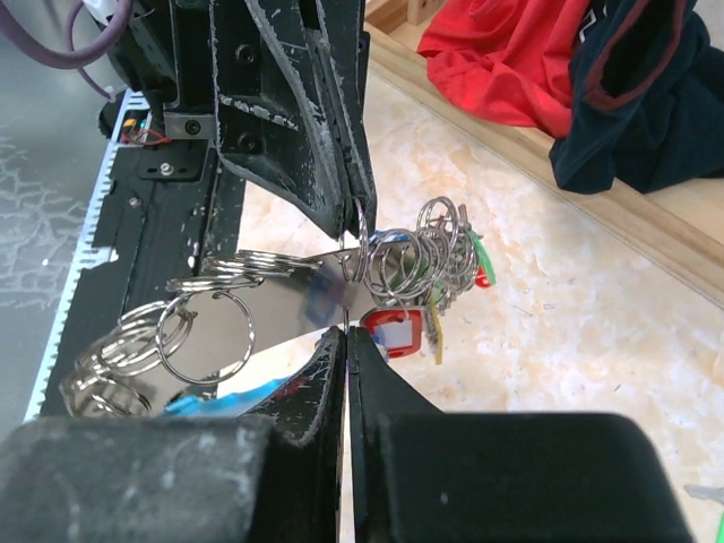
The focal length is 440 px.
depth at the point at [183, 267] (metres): 0.451
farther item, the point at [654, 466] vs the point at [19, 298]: point at [19, 298]
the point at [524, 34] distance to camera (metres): 0.428
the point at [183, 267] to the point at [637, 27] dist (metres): 0.417
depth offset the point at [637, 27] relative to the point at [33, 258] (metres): -0.199
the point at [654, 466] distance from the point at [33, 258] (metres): 0.555
